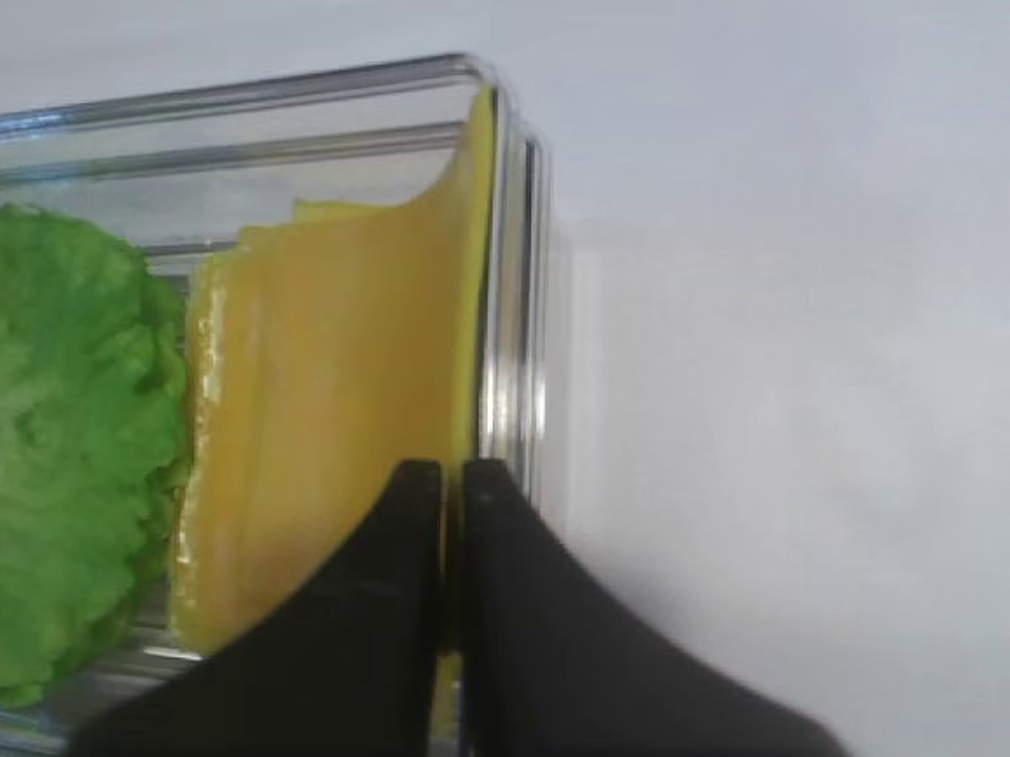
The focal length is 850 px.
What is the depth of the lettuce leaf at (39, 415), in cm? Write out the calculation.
Real span ≈ 11.4 cm
Endpoints: (39, 212), (39, 696)
Apparent span = 696 − 212 = 484 px
Depth = focal length × real span / apparent span = 850 × 11.4 / 484 = 20.0 cm
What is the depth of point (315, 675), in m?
0.06
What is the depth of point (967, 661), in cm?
16.5
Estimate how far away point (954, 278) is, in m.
0.18
